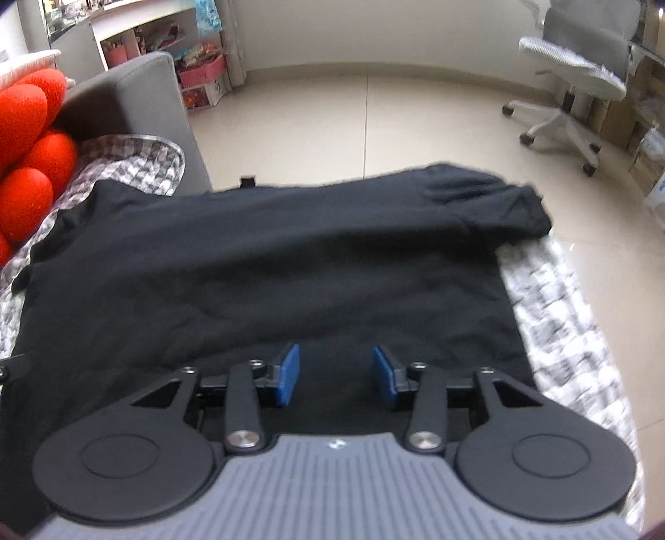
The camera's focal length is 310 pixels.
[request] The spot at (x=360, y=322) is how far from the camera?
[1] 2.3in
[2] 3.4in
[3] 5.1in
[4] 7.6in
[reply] [4] 7.6in
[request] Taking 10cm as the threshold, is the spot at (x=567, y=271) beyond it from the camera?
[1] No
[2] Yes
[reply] [2] Yes
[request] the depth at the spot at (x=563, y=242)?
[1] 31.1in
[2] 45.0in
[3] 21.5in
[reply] [1] 31.1in
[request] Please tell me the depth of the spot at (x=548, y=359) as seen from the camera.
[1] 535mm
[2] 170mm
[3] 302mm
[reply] [2] 170mm
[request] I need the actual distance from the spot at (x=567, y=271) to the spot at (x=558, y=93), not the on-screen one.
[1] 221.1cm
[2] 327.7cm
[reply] [1] 221.1cm
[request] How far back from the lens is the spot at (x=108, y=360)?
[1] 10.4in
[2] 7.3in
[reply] [2] 7.3in
